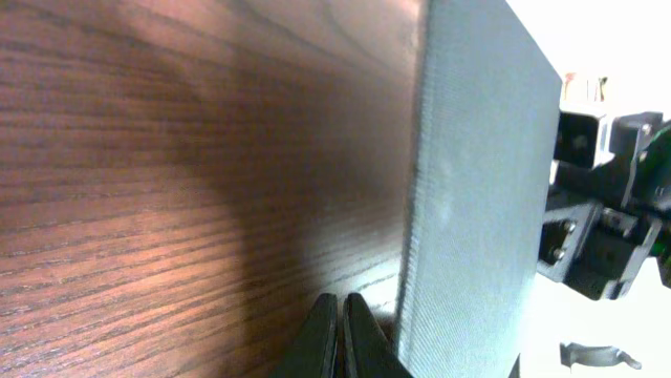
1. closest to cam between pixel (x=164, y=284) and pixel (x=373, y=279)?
Pixel (x=164, y=284)
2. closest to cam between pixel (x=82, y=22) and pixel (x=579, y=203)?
Pixel (x=82, y=22)
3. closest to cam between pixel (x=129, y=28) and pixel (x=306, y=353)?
Pixel (x=306, y=353)
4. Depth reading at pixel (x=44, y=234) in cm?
10.6 cm
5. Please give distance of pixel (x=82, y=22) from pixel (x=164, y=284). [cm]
9.8 cm
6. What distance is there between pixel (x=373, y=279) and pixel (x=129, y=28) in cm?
20.3 cm
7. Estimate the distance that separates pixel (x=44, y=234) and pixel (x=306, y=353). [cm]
9.8 cm
